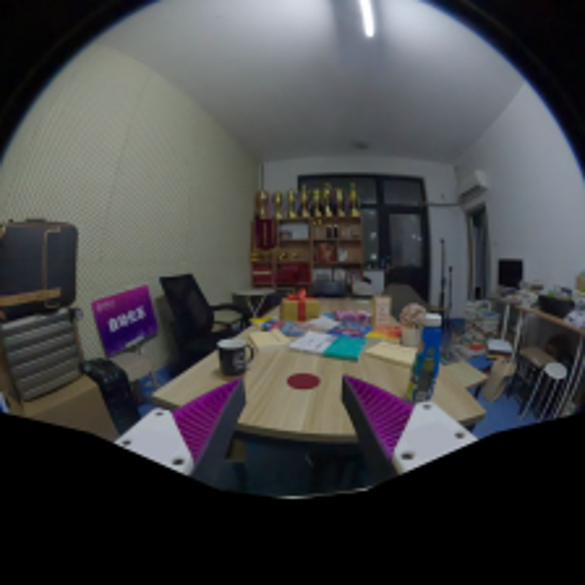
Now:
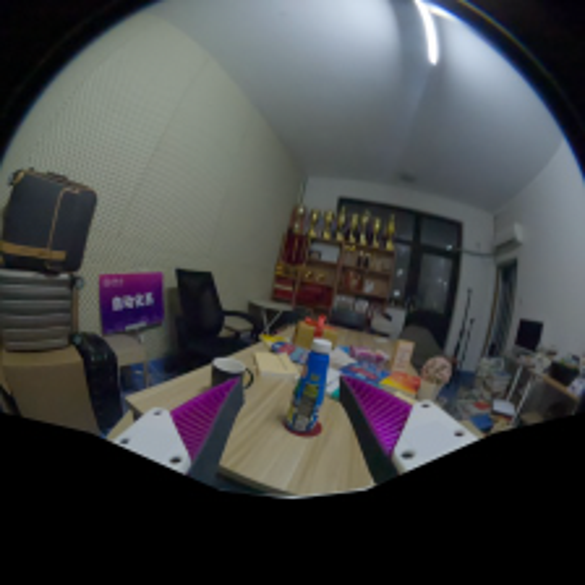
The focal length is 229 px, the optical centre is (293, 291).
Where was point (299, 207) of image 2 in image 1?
[260, 193]
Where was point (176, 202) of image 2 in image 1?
[145, 216]
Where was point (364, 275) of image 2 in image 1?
[336, 245]
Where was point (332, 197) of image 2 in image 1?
[292, 177]
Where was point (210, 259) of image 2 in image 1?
[188, 262]
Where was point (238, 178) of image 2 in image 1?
[199, 179]
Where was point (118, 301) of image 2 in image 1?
[114, 322]
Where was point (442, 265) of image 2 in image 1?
[413, 221]
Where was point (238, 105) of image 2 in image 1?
[186, 111]
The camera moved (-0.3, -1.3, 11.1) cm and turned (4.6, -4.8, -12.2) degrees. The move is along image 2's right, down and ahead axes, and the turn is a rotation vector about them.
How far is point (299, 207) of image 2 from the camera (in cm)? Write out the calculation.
In image 1: (260, 193)
Lens distortion: too large to triangulate
Depth ≈ 369.9 cm
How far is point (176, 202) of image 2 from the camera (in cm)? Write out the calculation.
In image 1: (145, 216)
Lens distortion: too large to triangulate
Depth ≈ 158.7 cm
